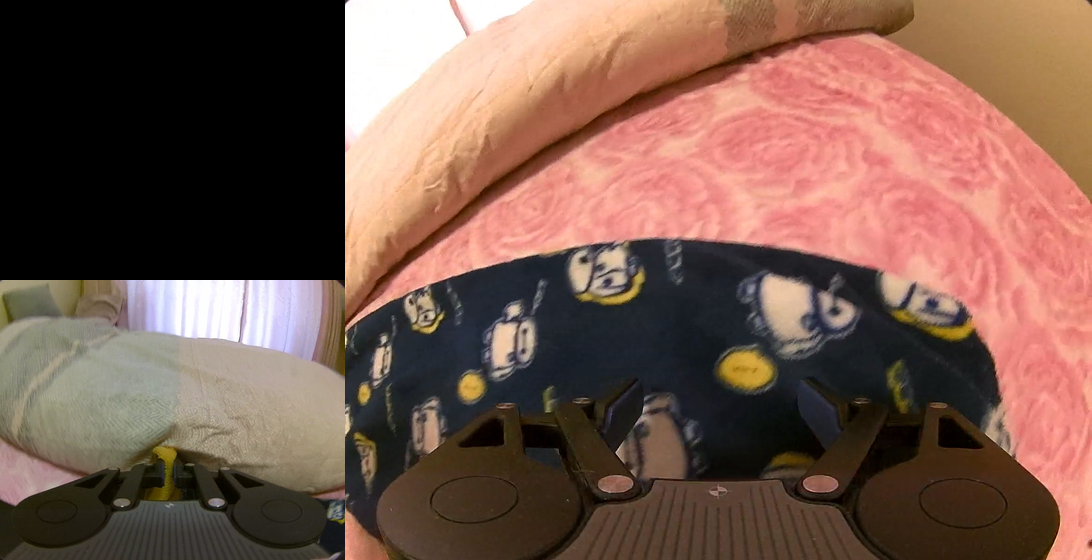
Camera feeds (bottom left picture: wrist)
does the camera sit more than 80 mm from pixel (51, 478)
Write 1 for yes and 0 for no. 1
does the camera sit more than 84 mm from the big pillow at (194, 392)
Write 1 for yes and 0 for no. 1
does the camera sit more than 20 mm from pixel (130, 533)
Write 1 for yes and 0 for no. 1
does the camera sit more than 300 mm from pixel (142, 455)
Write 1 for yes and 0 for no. 0
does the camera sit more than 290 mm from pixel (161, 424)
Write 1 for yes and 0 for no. 0
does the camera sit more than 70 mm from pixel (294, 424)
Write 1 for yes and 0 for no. 1
